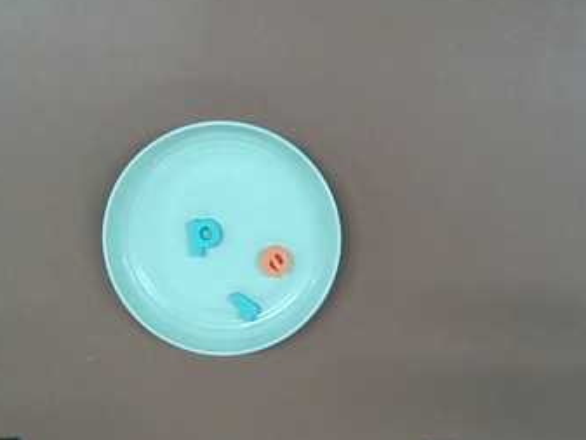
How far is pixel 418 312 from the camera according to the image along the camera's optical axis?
1.952 feet

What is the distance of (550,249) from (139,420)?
395 millimetres

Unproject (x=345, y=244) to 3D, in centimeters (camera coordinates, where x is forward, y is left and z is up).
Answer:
(58.5, -4.5, -2.1)

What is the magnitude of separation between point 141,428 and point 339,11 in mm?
408

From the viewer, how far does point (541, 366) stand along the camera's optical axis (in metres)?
0.60

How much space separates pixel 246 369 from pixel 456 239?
218 millimetres

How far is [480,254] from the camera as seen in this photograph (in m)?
0.59

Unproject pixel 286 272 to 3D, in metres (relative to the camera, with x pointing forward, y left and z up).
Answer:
(0.581, 0.006, -0.045)

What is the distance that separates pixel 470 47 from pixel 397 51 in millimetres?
60

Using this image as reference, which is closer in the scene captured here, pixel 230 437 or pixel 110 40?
pixel 110 40

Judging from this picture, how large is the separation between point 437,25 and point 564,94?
4.79 inches

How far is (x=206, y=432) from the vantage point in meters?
0.61

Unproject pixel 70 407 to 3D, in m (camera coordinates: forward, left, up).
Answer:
(0.609, 0.203, -0.171)

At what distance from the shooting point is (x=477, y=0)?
0.55 m

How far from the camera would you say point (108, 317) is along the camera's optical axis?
595 millimetres

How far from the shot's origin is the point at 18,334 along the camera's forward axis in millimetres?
597

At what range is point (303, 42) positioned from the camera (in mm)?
558

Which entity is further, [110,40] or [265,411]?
[265,411]

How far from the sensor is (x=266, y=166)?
1.863ft

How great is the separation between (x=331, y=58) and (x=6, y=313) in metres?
0.36

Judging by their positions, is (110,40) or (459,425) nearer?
(110,40)
